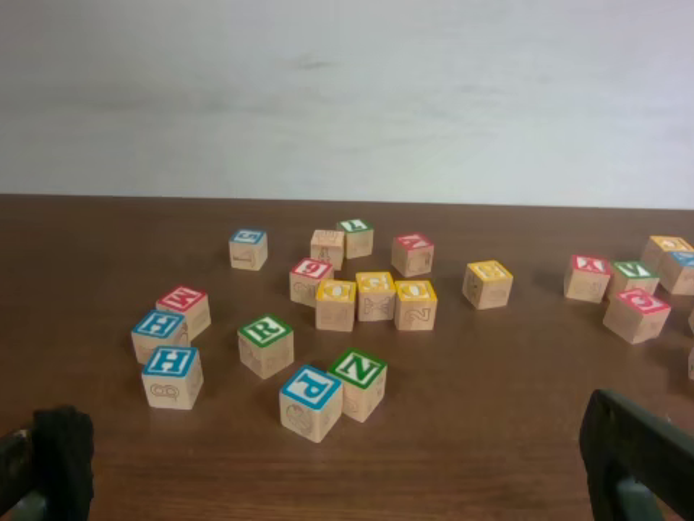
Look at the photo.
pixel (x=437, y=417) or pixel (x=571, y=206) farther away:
pixel (x=571, y=206)
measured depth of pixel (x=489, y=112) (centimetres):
56.9
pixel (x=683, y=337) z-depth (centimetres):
39.9
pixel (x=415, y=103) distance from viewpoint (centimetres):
56.2
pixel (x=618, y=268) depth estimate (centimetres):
43.3
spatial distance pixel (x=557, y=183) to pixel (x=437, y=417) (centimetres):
41.9
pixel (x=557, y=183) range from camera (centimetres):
61.6
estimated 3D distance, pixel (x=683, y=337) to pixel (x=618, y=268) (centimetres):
7.4
